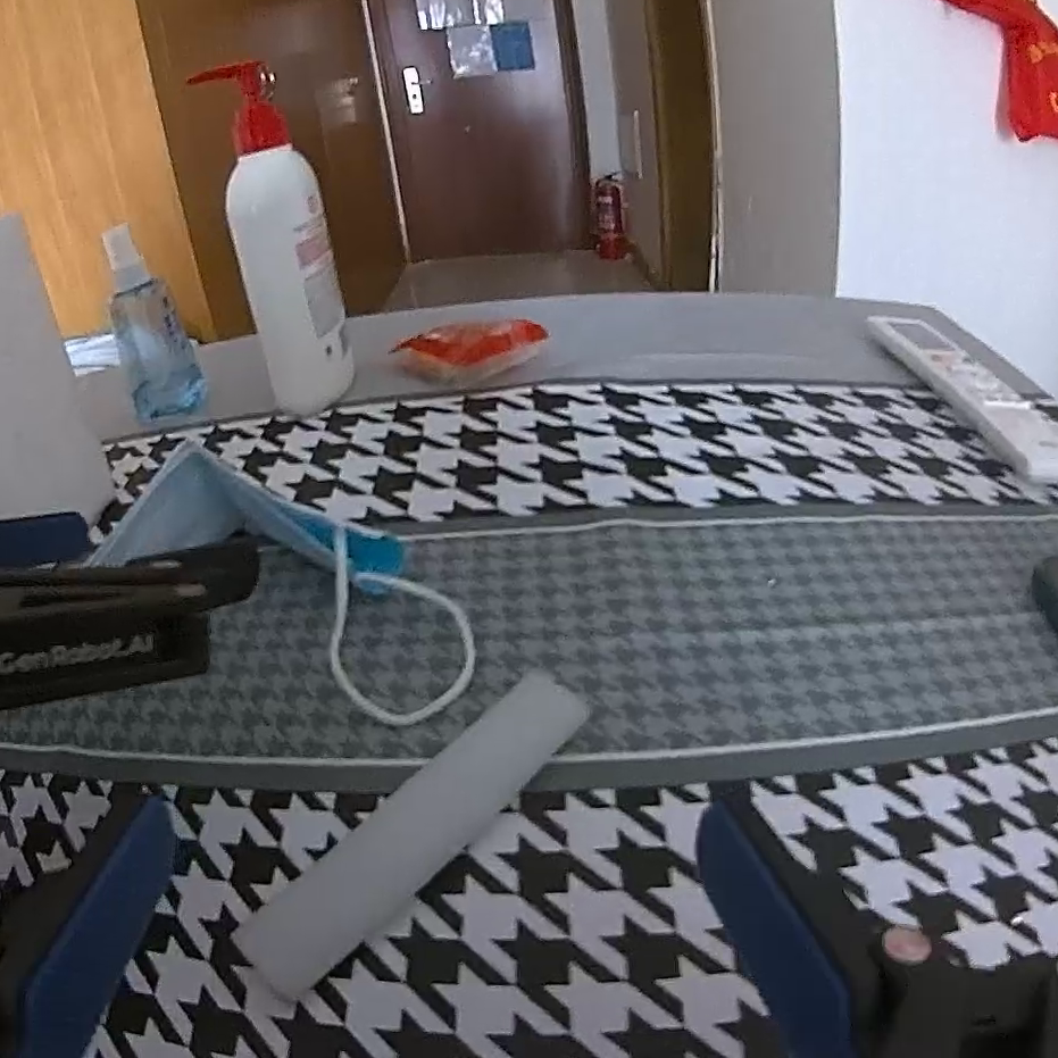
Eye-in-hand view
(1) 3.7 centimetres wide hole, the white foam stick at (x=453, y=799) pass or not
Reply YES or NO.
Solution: YES
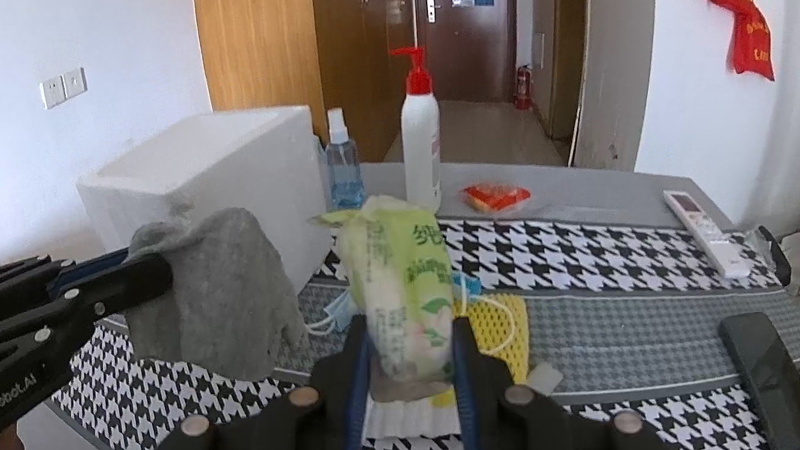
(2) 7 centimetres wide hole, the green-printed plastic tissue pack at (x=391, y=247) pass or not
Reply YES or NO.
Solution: YES
